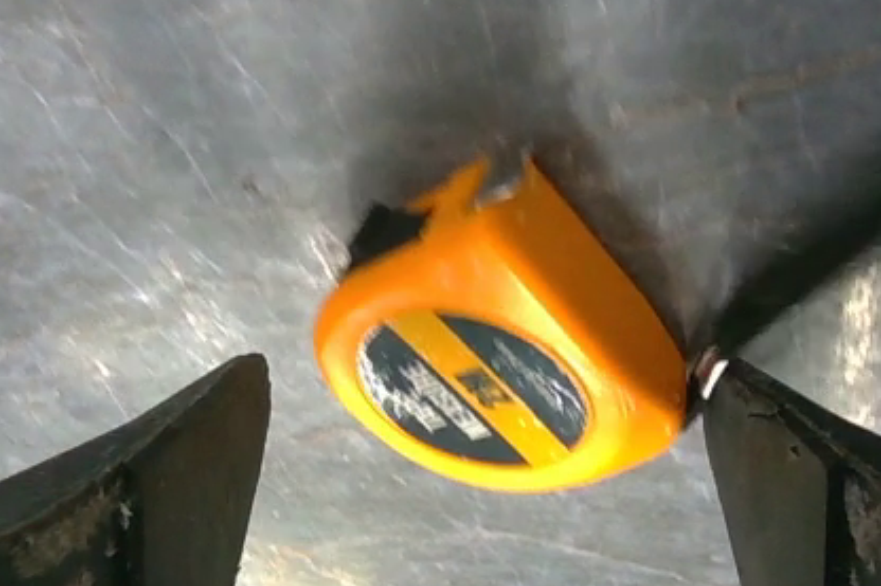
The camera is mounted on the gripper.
tool tip to the tape measure located at (500, 343), distance please
Answer in centimetres. No need to be exact. Just the number.
2
